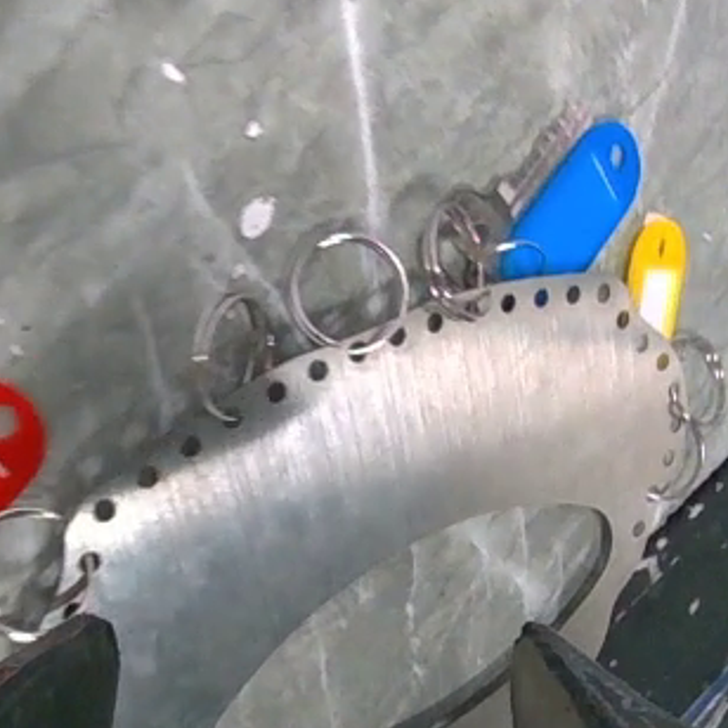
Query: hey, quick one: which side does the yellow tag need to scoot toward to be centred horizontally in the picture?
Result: Left.
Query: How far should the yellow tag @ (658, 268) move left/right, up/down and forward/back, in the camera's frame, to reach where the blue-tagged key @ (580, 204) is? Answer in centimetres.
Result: Left by 2.3 cm / up by 0.9 cm / back by 2.0 cm.
